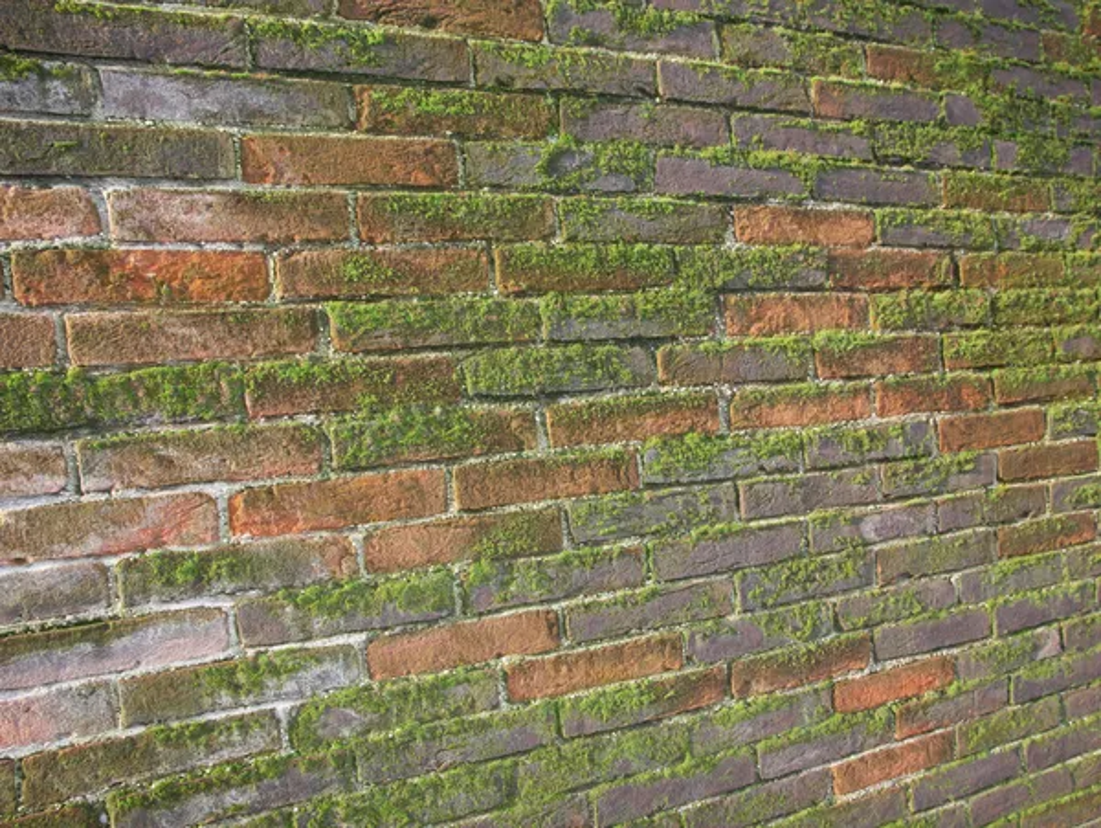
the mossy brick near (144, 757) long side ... 0.20m
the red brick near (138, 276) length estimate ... 0.20m
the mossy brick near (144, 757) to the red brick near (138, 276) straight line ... 0.38m
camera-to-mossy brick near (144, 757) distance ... 0.78m
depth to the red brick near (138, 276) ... 0.78m
